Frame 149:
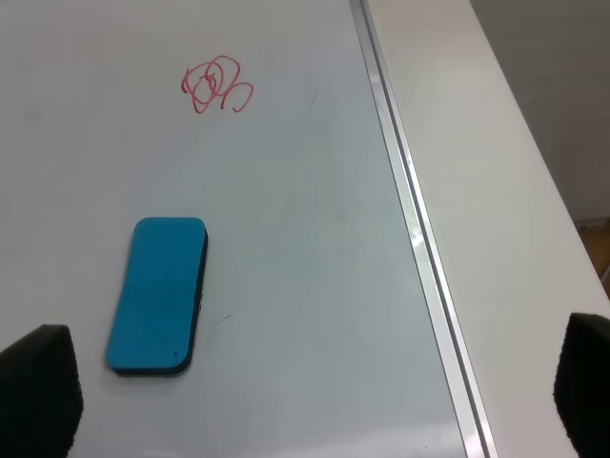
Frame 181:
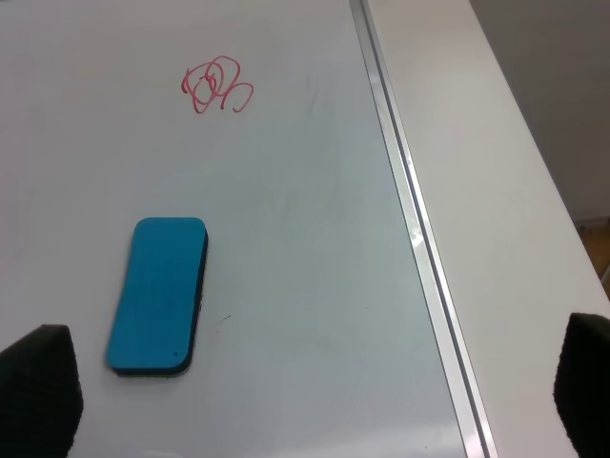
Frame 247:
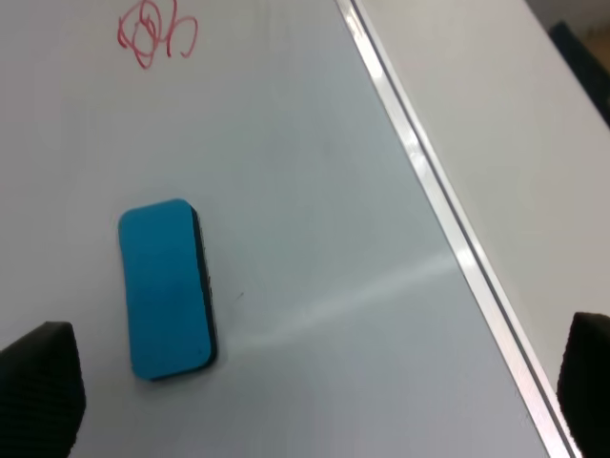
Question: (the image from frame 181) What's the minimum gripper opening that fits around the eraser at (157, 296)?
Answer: I'd estimate 5.7 cm.

